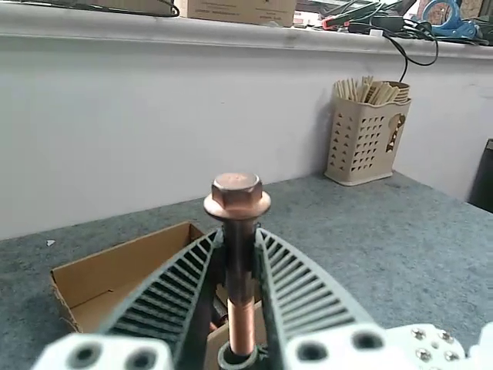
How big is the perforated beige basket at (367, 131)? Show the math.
Real size ≈ 15.2 cm
Edge pixels: (362, 182), (372, 106)
Size in pixels = √((372 − 362)² + (182 − 106)²) = 77 px
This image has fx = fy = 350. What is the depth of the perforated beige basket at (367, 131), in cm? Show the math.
Depth = focal length × real size / size in pixels = 350 × 15.2 / 77 = 69.1 cm
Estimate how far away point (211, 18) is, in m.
0.487
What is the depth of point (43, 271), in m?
0.392
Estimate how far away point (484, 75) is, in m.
0.885
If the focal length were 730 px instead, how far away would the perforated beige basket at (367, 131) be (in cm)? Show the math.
Depth = focal length × real size / size in pixels = 730 × 15.2 / 77 = 144.1 cm
